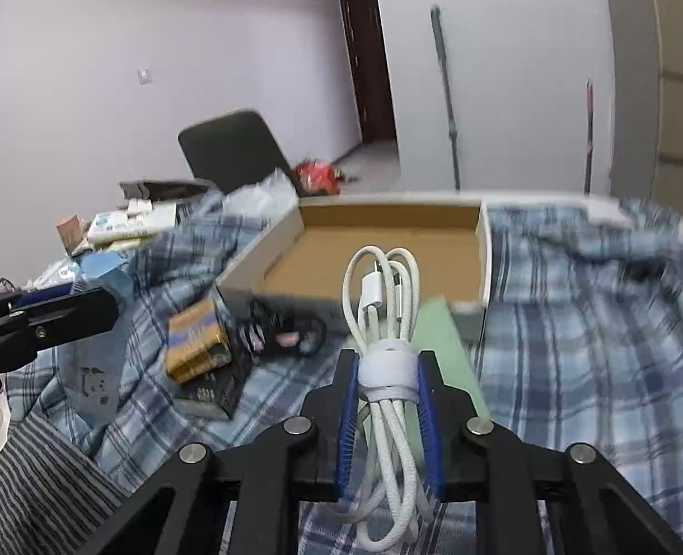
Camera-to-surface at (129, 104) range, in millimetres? ~1379mm
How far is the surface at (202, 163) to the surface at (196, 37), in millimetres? ~1381mm
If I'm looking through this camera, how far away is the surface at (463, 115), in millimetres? ~1203mm
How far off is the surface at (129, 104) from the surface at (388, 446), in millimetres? ~1961mm
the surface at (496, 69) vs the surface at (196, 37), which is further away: The surface at (196, 37)
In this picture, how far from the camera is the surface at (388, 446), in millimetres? ~92mm
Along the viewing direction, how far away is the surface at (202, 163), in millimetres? ~1028mm
